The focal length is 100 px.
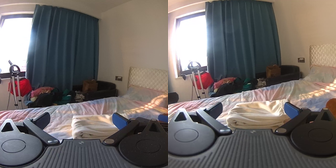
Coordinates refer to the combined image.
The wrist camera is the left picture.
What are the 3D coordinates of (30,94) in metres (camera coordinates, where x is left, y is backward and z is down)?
(0.933, -1.506, 0.167)

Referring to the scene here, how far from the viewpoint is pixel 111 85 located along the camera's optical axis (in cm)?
188.8

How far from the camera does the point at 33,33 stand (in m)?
1.539

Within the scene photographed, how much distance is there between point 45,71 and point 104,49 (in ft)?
4.446

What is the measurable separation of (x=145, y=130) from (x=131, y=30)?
1.886 m

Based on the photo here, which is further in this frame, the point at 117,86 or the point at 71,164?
the point at 117,86

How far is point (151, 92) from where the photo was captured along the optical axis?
1090 millimetres

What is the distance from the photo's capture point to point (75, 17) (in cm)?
189.0

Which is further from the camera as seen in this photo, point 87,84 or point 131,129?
point 87,84

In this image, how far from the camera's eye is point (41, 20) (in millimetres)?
1541

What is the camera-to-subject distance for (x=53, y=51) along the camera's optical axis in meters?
1.784

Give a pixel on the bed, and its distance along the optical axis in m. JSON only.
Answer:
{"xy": [16, 116], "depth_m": 0.628}

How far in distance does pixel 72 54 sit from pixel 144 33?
1.475 metres

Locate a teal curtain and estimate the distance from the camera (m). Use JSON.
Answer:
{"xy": [62, 49], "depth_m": 1.868}

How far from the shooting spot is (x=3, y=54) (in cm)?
141.2

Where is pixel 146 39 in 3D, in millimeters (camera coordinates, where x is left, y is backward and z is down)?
(-1018, -1204, -750)

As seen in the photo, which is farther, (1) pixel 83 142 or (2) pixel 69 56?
(2) pixel 69 56

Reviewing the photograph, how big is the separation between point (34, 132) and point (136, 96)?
4.265 feet

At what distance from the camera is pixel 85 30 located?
203.9cm
